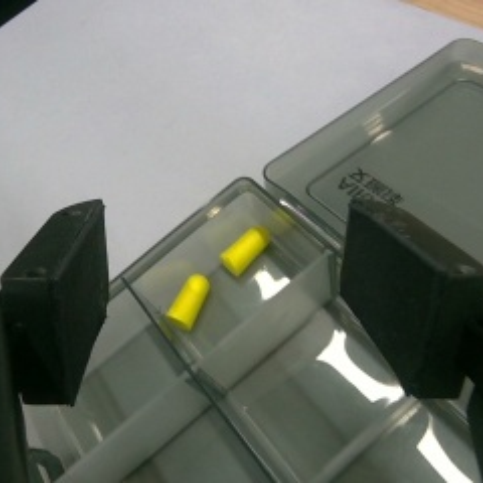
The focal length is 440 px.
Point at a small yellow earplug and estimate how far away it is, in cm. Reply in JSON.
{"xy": [240, 254], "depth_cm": 19.6}
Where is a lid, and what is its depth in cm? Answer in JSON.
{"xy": [481, 145], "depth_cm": 20.0}
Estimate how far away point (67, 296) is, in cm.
7.6
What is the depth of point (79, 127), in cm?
29.0
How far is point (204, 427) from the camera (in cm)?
17.5
